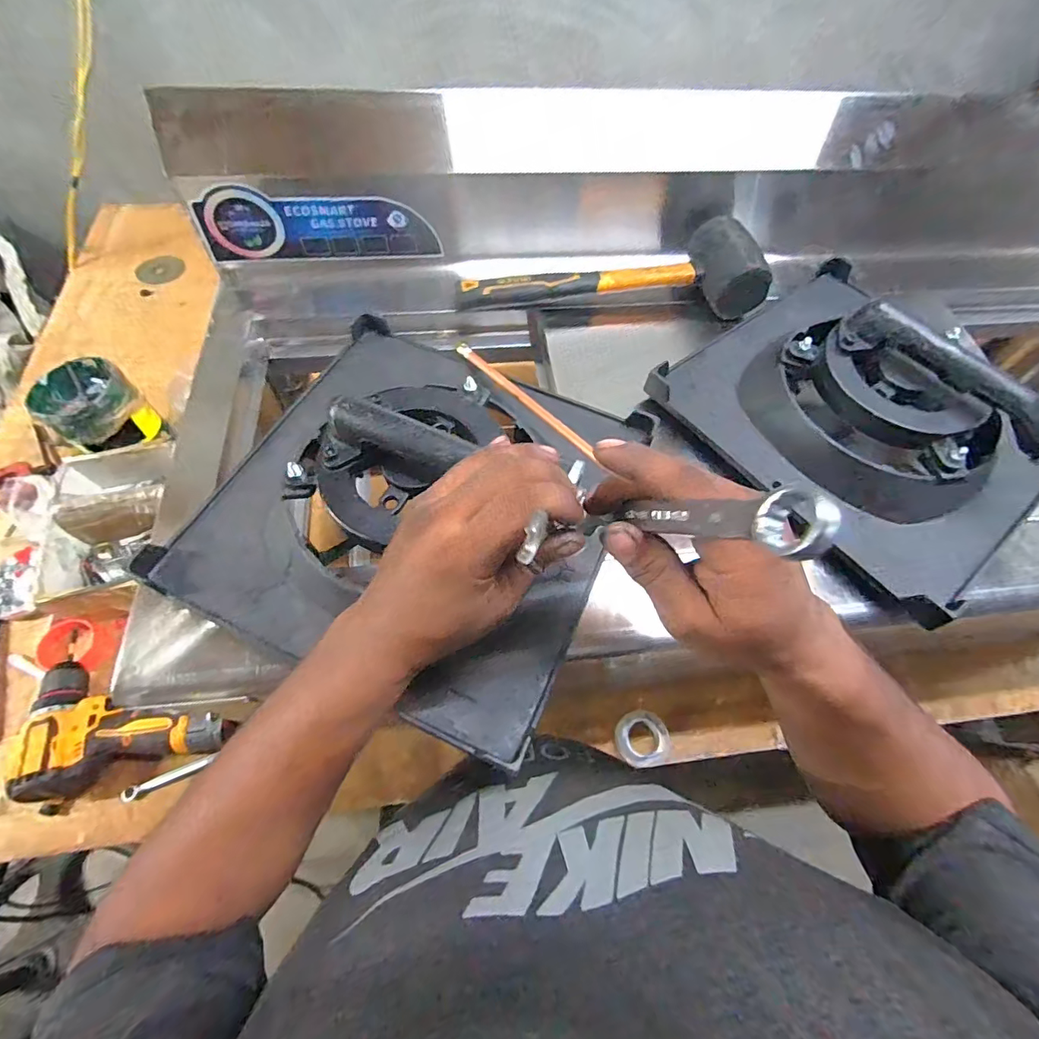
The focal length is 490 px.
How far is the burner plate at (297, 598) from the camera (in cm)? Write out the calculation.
Opposite edges: (131, 562), (520, 756)
Real size ~ 31.2 cm
Size in pixels = sqrt((520 - 131)**2 + (756 - 562)**2) = 435 px
Distance from the camera = focal length * real size / size in pixels = 490 * 31.2 / 435 = 35.1 cm
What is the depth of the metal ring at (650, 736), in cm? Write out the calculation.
Opposite edges: (613, 740), (671, 740)
Real size ~ 7.1 cm
Size in pixels = 671 - 613 = 58 px
Distance from the camera = focal length * real size / size in pixels = 490 * 7.1 / 58 = 60.0 cm
